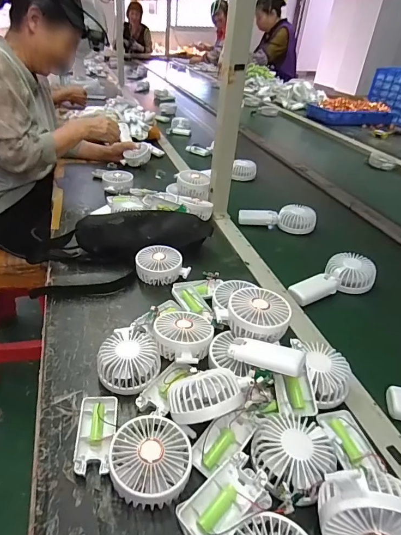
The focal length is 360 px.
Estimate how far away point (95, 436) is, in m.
0.414
